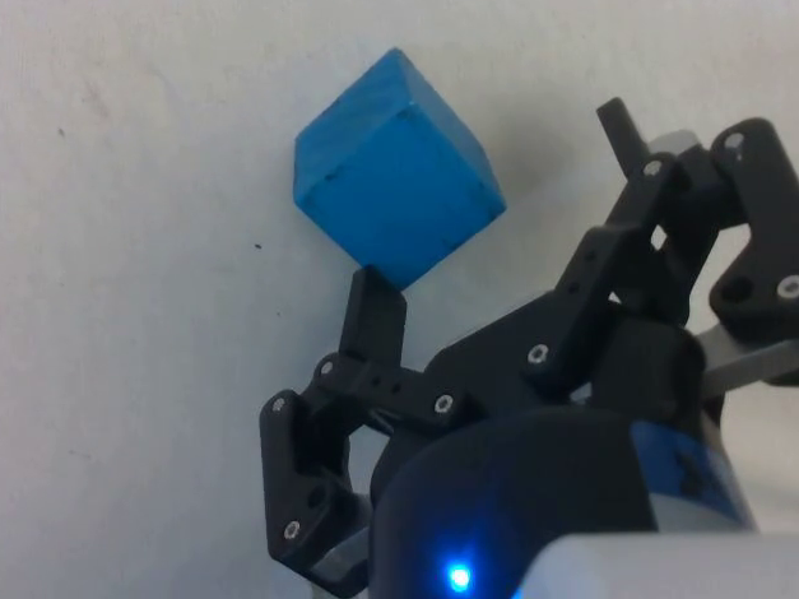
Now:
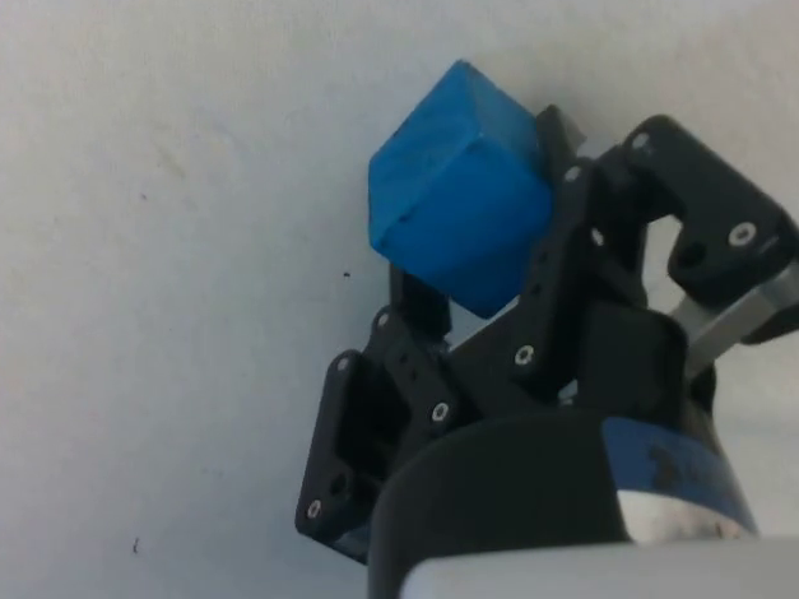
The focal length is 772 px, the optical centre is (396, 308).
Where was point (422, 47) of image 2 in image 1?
[363, 26]
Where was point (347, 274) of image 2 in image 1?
[258, 246]
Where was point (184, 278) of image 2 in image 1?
[87, 227]
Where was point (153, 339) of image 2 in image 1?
[41, 291]
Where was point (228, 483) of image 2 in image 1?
[93, 468]
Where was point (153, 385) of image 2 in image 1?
[31, 344]
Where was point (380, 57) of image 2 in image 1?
[322, 29]
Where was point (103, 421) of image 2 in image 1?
out of view
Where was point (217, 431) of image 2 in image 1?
[92, 405]
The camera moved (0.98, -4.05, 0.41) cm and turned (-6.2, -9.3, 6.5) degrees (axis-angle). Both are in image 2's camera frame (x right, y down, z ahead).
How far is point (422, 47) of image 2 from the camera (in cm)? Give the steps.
Same point in image 1: (363, 26)
Lens distortion: small
With the camera's turn undone = (363, 26) rotated by (6.2, 9.3, -6.5) degrees = (452, -75)
Parallax in y = -75 - 47 = -122 px
Pixels from centre = -75 - 308 = -383 px
Depth = (focal length × move down - pixels from centre × move ahead) / parallax = (772 × (-4.05) - (-383) × 0.41) / (-122) = (-3126.6 - (-157.03)) / (-122) = -2969.57 / (-122) = 24.3 cm
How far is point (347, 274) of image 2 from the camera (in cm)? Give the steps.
Same point in image 1: (258, 246)
Lens distortion: small
With the camera's turn undone = (258, 246) rotated by (6.2, 9.3, -6.5) degrees = (373, 172)
Parallax in y = 172 - 274 = -102 px
Pixels from centre = 172 - 308 = -136 px
Depth = (focal length × move down - pixels from centre × move ahead) / parallax = (772 × (-4.05) - (-136) × 0.41) / (-102) = (-3126.6 - (-55.76)) / (-102) = -3070.84 / (-102) = 30.1 cm
